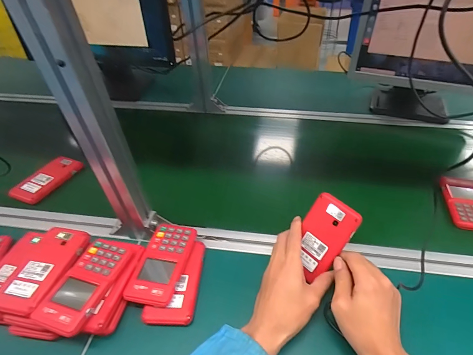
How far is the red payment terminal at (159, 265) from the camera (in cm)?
44.3
